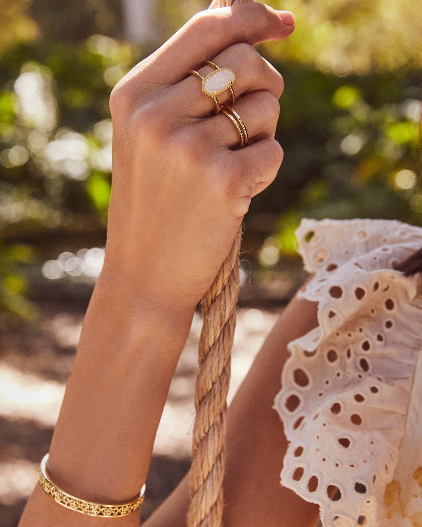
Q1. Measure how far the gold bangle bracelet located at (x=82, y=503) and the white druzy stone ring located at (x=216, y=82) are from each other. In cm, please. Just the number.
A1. 26.4

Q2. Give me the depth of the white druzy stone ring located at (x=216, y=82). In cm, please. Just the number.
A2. 44.0

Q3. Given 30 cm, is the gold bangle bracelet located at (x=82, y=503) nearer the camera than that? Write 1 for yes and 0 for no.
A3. 0

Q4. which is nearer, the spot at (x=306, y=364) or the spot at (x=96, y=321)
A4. spot at (x=96, y=321)

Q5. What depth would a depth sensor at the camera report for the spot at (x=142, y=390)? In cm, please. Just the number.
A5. 49.1

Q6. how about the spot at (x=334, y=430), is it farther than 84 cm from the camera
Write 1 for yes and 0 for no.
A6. 0

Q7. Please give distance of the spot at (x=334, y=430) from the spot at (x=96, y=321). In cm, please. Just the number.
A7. 17.6

